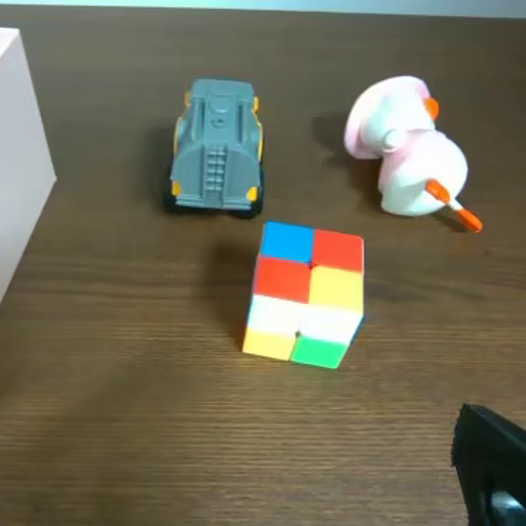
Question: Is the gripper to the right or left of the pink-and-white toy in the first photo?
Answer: left

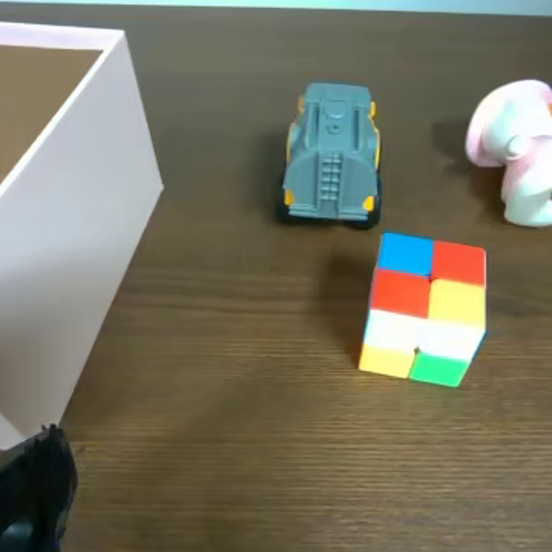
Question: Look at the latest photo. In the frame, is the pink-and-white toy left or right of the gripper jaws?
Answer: right

